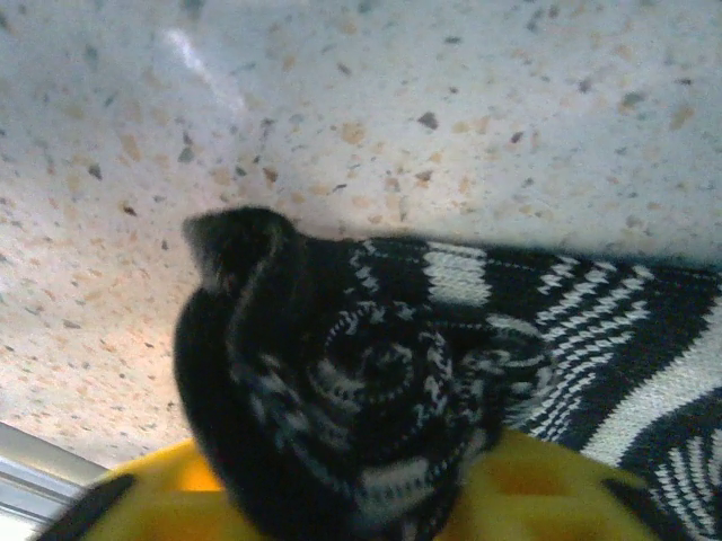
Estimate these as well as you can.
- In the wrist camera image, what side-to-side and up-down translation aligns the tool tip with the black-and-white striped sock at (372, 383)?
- 0.001 metres to the right, then 0.026 metres up
